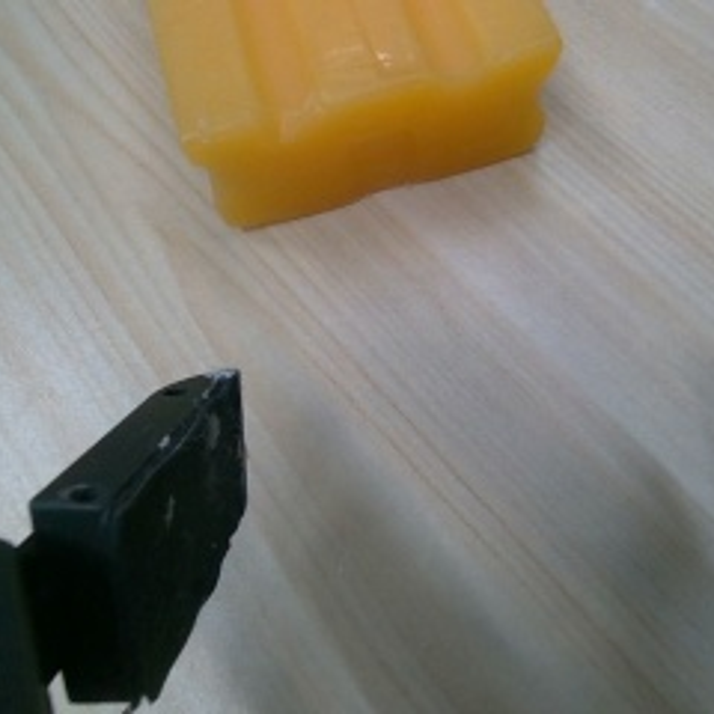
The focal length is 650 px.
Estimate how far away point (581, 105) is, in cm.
15.0
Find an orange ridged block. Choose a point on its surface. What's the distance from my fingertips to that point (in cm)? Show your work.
Where the fingertips would meet: pixel (478, 394), depth ≈ 11.2 cm
Orange ridged block: pixel (346, 96), depth ≈ 11.5 cm
Forward = object depth - fingertip depth = 11.5 - 11.2 = 0.3 cm
Right of the fingertips ≈ -2.3 cm
Down from the fingertips ≈ -5.3 cm
Straight-line distance = √(forward² + right² + down²) = √(0.3² + (-2.3)² + (-5.3)²) = 5.8 cm
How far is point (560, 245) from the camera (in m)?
0.137
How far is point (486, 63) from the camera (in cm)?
11.8
